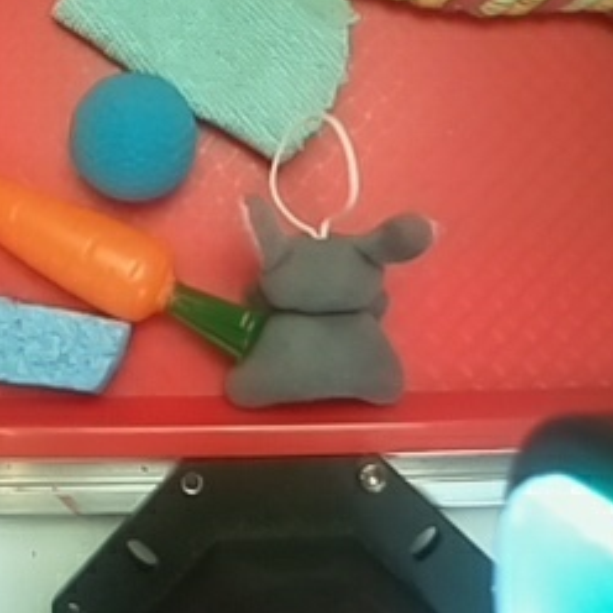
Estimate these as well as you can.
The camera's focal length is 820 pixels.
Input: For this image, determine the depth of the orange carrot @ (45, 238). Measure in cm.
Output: Its depth is about 27.2 cm.
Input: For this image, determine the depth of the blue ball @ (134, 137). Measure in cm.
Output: Its depth is about 25.6 cm.
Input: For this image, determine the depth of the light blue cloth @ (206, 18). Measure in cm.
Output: Its depth is about 28.2 cm.
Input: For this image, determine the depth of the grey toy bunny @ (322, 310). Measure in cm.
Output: Its depth is about 25.5 cm.
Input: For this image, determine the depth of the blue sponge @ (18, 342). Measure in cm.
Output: Its depth is about 26.9 cm.
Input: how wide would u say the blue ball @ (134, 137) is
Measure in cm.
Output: Best guess: 3.9 cm.
